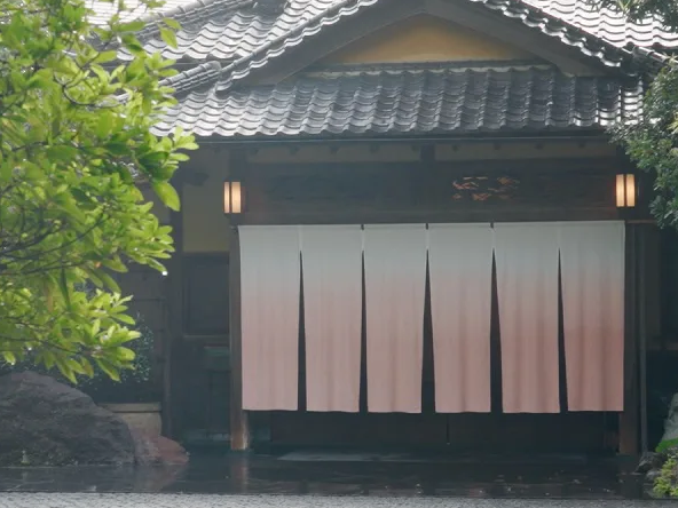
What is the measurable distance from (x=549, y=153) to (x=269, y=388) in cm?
399

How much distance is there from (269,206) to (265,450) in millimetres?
2810

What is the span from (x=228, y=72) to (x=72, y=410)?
4.22 meters

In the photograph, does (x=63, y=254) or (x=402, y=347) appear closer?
(x=63, y=254)

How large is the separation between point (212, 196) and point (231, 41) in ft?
9.11

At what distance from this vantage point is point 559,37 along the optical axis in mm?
13391

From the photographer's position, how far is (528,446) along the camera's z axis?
13865 millimetres

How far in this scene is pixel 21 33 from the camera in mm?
3479

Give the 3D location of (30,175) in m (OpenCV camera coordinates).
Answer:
(-0.90, -0.23, 3.54)

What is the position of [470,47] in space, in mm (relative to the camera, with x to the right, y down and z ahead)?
(1480, -2343, 14010)

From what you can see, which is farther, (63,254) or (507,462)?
(507,462)

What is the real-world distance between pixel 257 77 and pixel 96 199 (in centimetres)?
1039

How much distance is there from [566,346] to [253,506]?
14.8ft

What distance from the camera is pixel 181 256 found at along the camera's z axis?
47.7 feet

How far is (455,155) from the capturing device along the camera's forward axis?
13.6m

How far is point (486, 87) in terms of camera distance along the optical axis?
13435mm

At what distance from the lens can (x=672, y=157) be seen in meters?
11.5

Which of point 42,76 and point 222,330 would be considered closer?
point 42,76

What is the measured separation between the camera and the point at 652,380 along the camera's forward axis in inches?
545

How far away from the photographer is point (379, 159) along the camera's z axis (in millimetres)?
13592

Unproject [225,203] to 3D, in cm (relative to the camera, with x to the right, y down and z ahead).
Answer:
(-125, -56, 1340)
